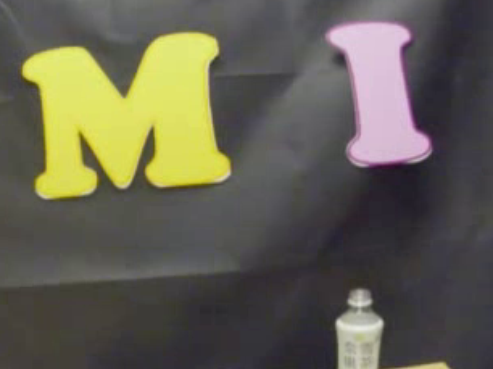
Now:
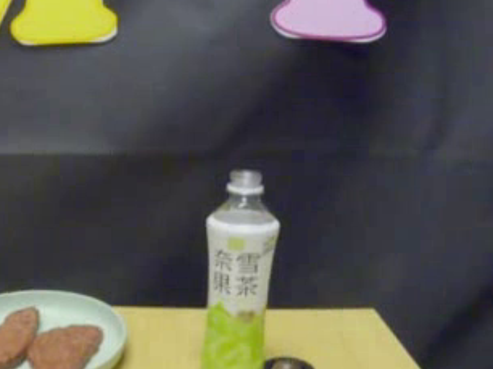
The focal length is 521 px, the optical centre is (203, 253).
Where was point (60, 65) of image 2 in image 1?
[188, 200]
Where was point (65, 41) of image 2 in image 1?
[191, 182]
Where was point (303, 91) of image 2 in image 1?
[374, 202]
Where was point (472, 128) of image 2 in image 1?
out of view
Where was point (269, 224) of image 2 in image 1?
[378, 323]
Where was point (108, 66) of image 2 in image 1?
[226, 200]
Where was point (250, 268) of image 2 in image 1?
[368, 351]
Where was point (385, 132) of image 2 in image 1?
[438, 228]
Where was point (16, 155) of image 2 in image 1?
[165, 273]
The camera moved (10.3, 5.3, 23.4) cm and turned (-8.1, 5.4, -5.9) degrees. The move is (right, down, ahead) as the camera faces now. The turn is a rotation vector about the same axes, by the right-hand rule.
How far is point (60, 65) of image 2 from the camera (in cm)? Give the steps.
In image 1: (188, 200)
Lens distortion: too large to triangulate
Depth ≈ 62.9 cm
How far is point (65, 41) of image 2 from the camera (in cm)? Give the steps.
In image 1: (191, 182)
Lens distortion: too large to triangulate
Depth ≈ 61.9 cm
